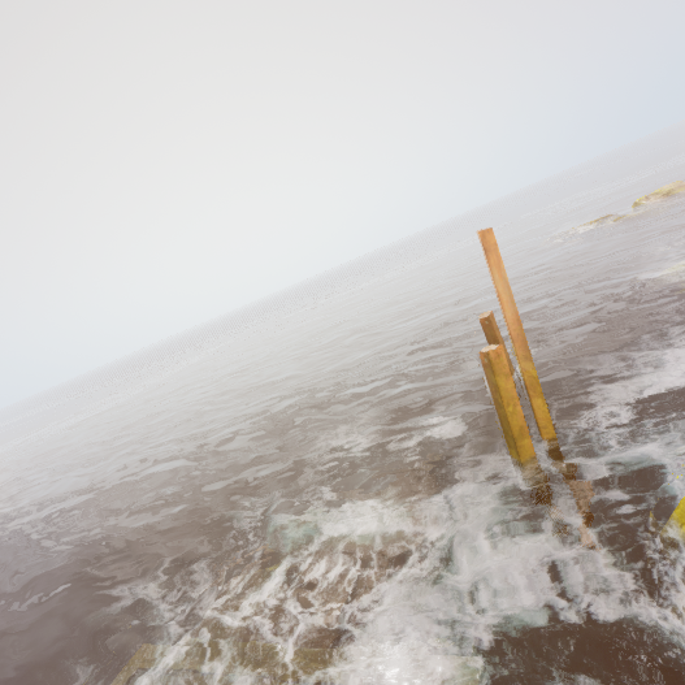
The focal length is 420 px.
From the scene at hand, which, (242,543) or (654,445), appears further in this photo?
(242,543)

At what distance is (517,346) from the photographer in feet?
32.2

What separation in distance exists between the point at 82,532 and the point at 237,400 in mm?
14289

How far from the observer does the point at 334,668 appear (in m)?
6.77

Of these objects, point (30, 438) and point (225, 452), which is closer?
point (225, 452)

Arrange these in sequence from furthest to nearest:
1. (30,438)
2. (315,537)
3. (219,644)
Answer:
(30,438) > (315,537) > (219,644)

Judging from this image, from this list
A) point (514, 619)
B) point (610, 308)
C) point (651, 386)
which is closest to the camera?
point (514, 619)

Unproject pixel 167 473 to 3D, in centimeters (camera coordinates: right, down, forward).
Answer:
(-927, 690, 2146)

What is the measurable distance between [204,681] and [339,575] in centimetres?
305

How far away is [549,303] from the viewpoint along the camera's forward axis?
2408cm

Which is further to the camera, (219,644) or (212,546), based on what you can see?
(212,546)

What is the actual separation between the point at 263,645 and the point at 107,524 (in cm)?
1368

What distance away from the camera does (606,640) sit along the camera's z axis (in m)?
6.57

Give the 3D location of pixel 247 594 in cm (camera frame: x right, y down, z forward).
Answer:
(-214, 560, 930)

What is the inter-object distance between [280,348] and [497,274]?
41.2m

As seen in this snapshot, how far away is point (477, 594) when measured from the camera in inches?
315

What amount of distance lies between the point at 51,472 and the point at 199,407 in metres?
13.1

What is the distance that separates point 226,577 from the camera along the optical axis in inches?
444

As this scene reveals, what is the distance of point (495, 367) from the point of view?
926cm

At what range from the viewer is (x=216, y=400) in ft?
113

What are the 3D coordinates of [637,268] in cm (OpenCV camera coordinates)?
(1608, -409, 2392)

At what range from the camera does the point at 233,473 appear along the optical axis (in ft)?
59.2

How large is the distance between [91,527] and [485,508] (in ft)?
57.4
